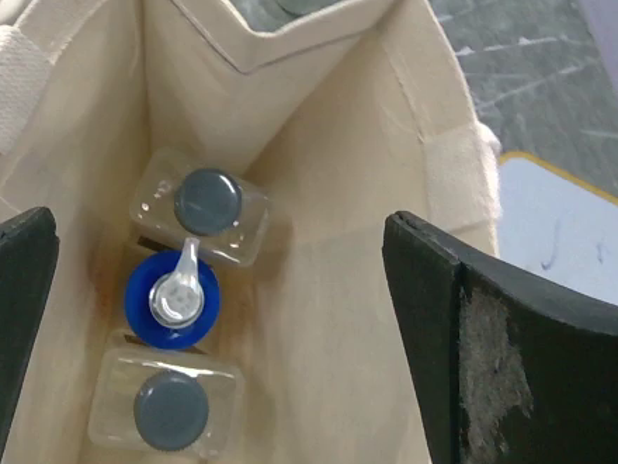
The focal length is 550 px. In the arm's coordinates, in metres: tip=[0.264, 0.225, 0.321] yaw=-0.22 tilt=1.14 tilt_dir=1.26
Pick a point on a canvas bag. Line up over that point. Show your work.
Canvas bag: pixel (340, 111)
Going straight down, the gripper lands at: (179, 252)
Gap right in the picture ≈ 0.077 m
Gap up in the picture ≈ 0.071 m
Picture right, in the arm's axes = (cos(yaw), sin(yaw)) = (cos(-0.22), sin(-0.22)) = (0.976, -0.218)
Picture up, in the arm's axes = (-sin(yaw), cos(yaw)) = (0.218, 0.976)
Move = gap right × picture right + gap up × picture up = 0.077 × (0.976, -0.218) + 0.071 × (0.218, 0.976) = (0.091, 0.053) m
Target = tip + move = (0.264, 0.225) + (0.091, 0.053) = (0.355, 0.278) m
Length of the move = √(0.091² + 0.053²) = 0.105 m
Lined up before the move (within 0.02 m)? 0.105 ≥ 0.02, so no
